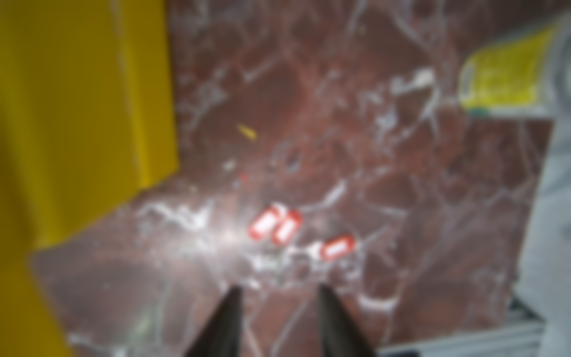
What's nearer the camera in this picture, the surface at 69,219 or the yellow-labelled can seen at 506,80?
The surface at 69,219.

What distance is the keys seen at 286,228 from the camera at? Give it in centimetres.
Approximately 25.7cm.

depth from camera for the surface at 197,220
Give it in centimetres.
Approximately 25.0cm.

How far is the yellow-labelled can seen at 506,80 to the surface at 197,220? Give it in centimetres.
Approximately 34.4cm.

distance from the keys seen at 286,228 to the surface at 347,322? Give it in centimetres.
Approximately 18.9cm.

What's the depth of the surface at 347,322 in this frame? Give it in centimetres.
Approximately 7.0cm.

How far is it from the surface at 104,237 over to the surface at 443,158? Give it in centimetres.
Approximately 43.2cm.

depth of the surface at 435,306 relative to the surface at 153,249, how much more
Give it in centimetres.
Approximately 6.1cm.

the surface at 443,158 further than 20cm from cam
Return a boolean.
True

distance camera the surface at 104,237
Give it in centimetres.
Approximately 24.6cm.

